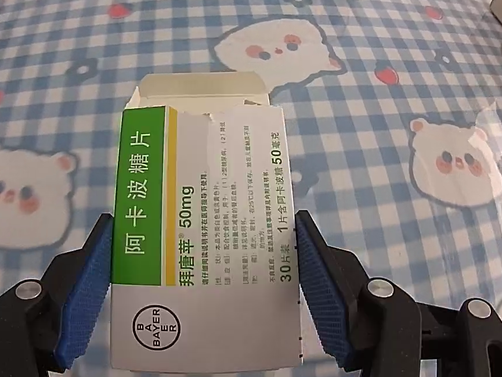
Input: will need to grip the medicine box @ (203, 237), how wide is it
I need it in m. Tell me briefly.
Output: The width of the medicine box @ (203, 237) is 0.059 m.
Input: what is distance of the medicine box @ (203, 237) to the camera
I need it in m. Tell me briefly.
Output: Measured from the camera, the medicine box @ (203, 237) is 0.110 m away.
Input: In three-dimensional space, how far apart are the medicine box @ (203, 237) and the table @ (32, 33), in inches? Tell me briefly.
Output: Straight-line distance, the medicine box @ (203, 237) to the table @ (32, 33): 11.7 in.
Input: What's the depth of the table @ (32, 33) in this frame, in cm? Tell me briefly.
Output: Looking through the camera, the table @ (32, 33) is about 31.7 cm away.
